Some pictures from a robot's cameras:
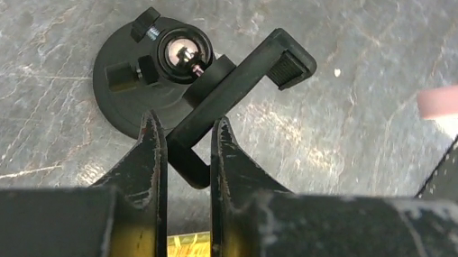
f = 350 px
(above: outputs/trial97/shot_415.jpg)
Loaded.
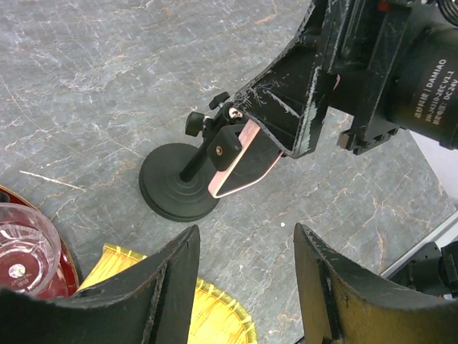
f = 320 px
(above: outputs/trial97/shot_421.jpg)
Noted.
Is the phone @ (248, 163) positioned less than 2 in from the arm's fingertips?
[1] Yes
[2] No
2

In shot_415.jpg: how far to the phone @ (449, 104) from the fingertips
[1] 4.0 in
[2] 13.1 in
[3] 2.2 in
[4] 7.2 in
1

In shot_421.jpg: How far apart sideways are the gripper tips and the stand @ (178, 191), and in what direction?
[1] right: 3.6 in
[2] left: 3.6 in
2

